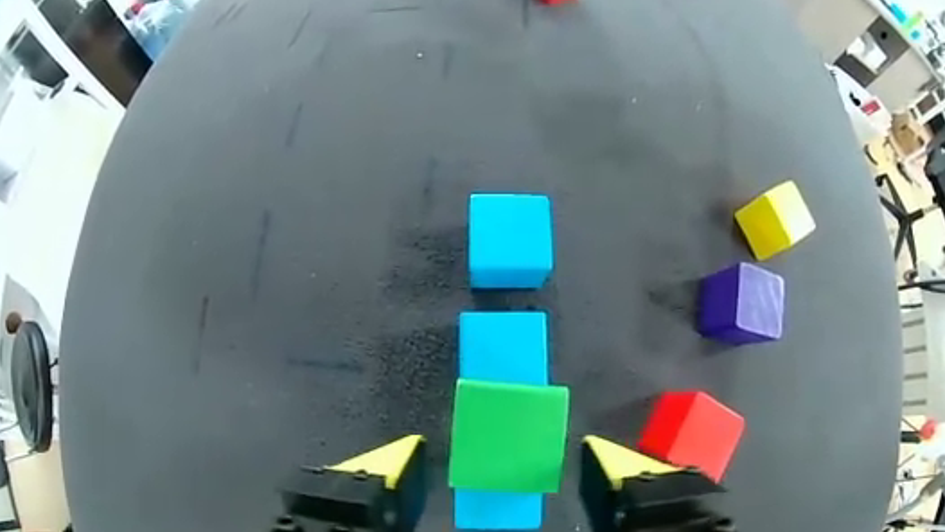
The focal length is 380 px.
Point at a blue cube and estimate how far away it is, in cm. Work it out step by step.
Position in the image: (511, 227)
Edge pixels: (469, 241), (552, 241)
Apparent size = 552 - 469 = 83 px
True size ≈ 3.0 cm
Distance = focal length * true size / apparent size = 380 * 3.0 / 83 = 13.7 cm
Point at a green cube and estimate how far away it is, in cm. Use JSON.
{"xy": [507, 448], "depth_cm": 9.4}
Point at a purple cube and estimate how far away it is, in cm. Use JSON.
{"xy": [742, 299], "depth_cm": 13.9}
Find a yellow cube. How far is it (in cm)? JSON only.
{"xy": [775, 220], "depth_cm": 15.4}
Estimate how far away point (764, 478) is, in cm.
15.3
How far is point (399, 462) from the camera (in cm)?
9.3
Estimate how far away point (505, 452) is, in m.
0.094
